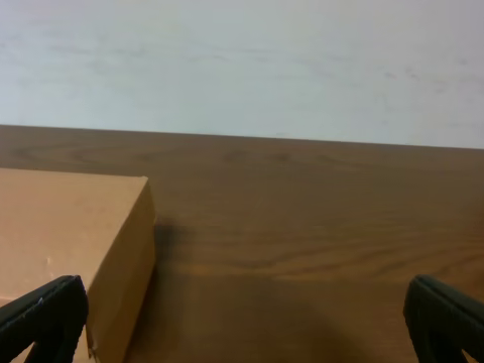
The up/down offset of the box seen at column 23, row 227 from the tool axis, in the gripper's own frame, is 4.3 centimetres down.
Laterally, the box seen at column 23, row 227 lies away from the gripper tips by 14.0 centimetres to the left.
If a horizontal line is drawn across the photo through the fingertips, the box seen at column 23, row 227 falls above it.
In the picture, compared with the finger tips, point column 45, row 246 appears higher.
